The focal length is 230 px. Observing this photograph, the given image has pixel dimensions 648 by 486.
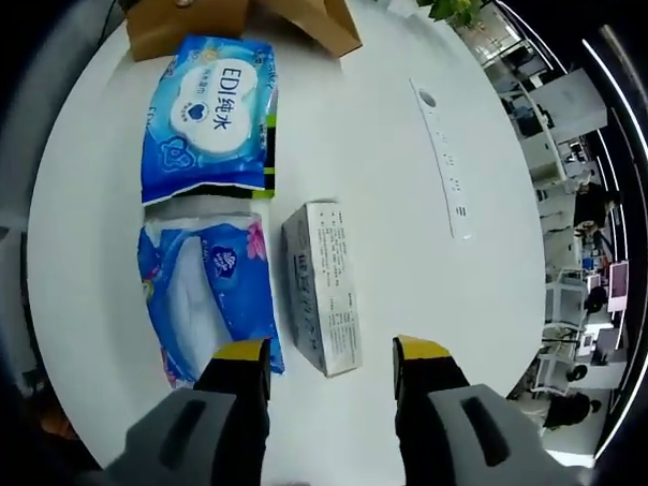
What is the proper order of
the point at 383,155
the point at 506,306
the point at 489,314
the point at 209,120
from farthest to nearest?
the point at 506,306
the point at 489,314
the point at 383,155
the point at 209,120

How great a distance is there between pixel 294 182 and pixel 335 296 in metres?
0.116

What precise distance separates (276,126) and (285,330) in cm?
19.6

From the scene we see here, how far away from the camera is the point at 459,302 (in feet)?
0.885

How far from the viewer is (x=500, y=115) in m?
0.491

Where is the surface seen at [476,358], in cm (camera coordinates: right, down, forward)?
(25.5, 19.7, 28.0)

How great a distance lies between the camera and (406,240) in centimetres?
24.3

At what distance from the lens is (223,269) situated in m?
0.121

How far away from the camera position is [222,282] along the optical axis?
118 mm

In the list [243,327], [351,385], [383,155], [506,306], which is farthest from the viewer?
[506,306]

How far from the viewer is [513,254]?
36.0 centimetres

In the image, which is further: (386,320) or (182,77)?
(386,320)

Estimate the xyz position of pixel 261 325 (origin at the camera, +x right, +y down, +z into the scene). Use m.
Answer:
(-0.040, 0.052, 0.132)

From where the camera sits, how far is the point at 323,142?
22.1 centimetres

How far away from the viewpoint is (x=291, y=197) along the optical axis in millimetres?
201

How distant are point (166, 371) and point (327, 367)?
0.394ft

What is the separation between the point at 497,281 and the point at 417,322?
221 mm

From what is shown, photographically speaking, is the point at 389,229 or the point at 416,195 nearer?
the point at 389,229

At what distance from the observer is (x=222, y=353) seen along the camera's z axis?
0.288 feet

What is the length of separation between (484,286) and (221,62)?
0.464 m

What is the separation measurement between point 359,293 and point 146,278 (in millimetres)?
182

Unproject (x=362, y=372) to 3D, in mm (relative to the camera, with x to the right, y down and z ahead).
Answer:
(38, 135, 204)

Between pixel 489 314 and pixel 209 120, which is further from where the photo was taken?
pixel 489 314
